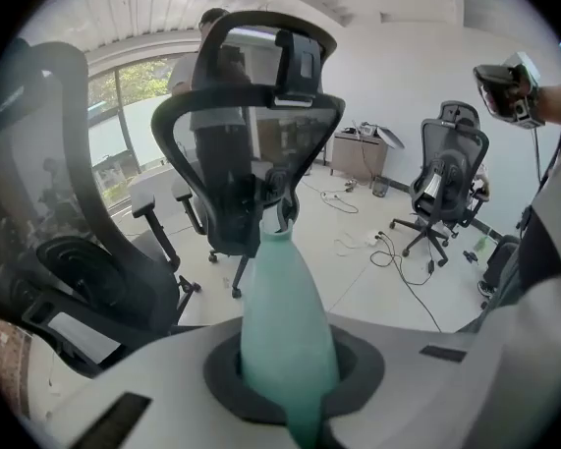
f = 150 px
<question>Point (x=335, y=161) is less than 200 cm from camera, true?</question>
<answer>no</answer>
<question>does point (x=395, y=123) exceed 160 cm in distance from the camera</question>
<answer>yes</answer>
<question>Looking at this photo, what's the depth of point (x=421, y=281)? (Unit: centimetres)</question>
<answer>approximately 109.5 cm</answer>
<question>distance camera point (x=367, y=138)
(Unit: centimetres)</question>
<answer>approximately 244.3 cm</answer>
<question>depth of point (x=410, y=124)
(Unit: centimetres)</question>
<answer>approximately 212.8 cm</answer>
